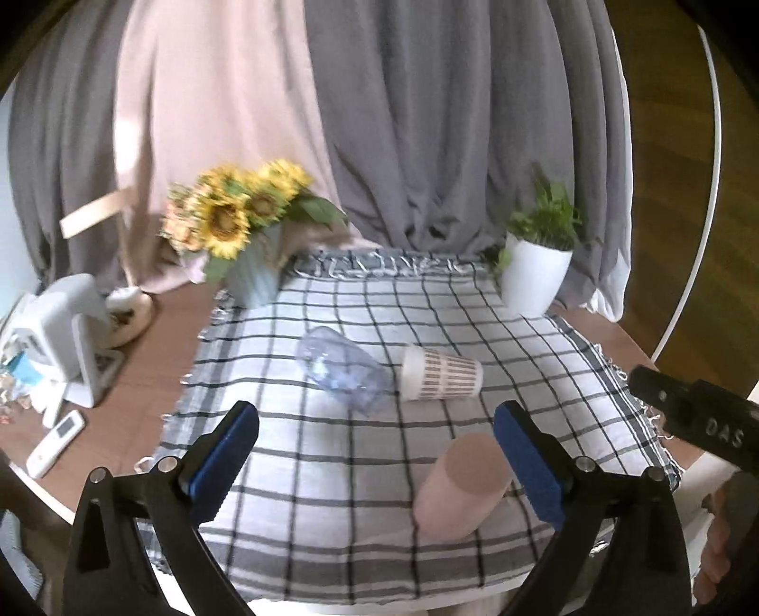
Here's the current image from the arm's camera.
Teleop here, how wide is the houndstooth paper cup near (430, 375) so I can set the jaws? approx. 0.056 metres
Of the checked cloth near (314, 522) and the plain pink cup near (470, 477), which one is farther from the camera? the checked cloth
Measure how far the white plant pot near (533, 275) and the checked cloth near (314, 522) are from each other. approx. 0.523 metres
